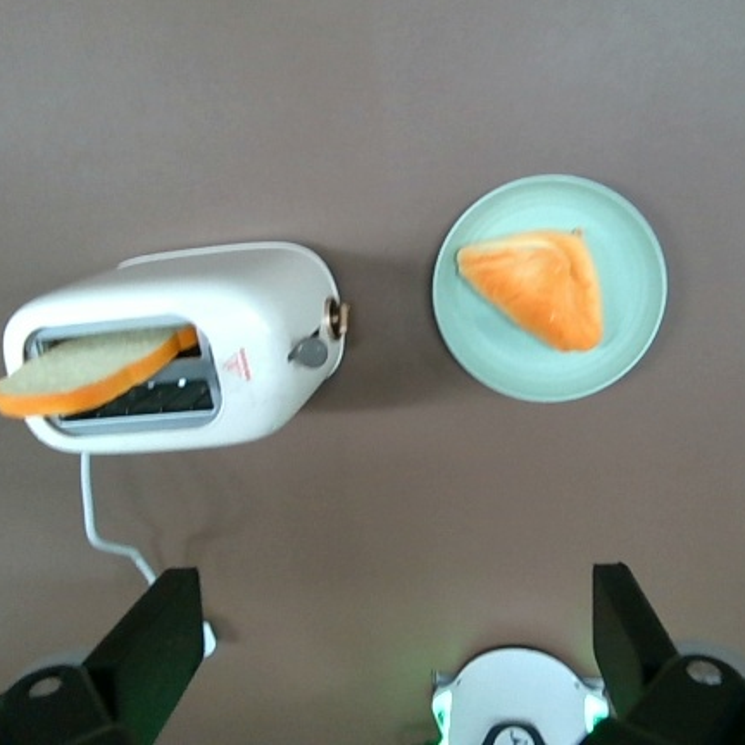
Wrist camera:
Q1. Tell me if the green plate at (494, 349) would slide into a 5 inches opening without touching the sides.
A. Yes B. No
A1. B

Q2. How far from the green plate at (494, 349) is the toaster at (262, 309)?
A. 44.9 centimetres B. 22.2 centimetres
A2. B

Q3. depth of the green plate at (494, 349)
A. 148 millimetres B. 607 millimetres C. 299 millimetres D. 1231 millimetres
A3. B

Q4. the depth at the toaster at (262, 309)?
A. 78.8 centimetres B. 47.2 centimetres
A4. B

